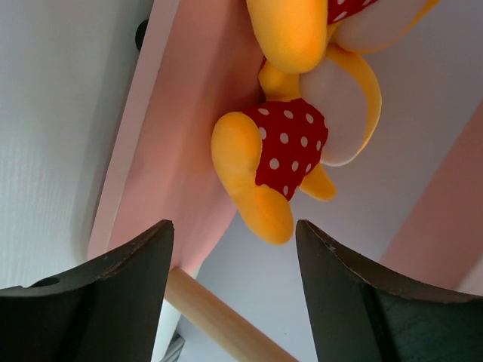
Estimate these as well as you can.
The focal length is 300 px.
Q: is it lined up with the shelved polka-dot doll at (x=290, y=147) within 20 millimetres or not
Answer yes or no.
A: No
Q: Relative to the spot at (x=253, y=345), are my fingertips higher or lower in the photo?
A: Higher
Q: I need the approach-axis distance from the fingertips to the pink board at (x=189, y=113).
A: 65 millimetres
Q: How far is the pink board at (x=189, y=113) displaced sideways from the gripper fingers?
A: 27 millimetres to the left
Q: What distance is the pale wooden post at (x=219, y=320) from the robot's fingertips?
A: 136 millimetres
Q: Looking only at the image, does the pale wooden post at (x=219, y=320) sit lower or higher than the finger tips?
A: Lower
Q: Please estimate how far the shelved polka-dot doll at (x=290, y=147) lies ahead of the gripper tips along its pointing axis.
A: 75 millimetres
